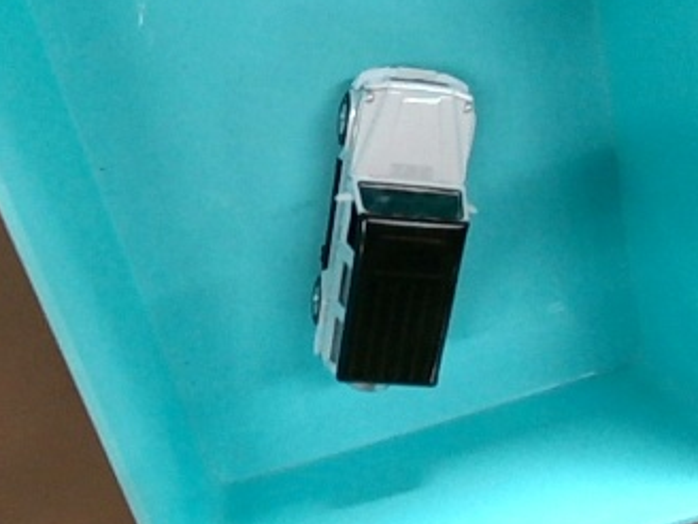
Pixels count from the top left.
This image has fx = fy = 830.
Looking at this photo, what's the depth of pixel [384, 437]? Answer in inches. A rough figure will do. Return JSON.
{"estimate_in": 16}

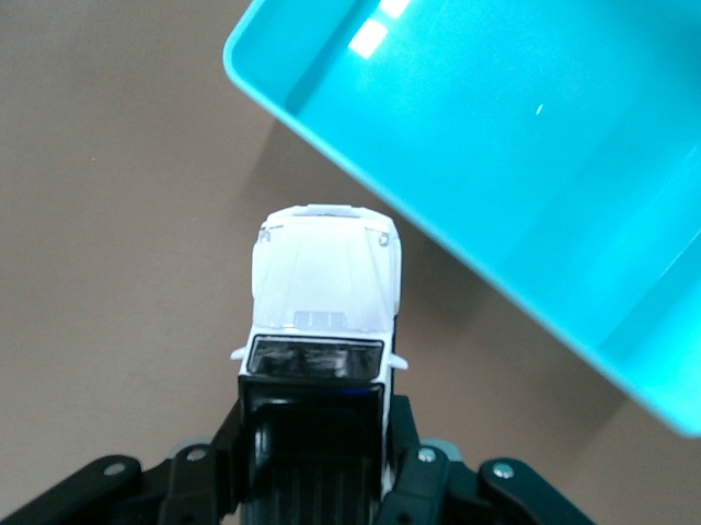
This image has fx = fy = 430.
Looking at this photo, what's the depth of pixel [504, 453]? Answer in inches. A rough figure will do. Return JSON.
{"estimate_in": 13}

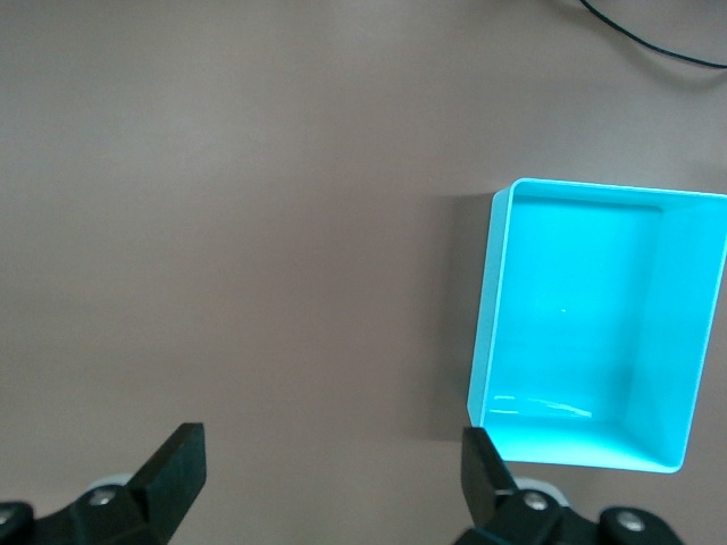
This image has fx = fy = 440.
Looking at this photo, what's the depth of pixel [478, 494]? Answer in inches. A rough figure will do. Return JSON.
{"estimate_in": 5}

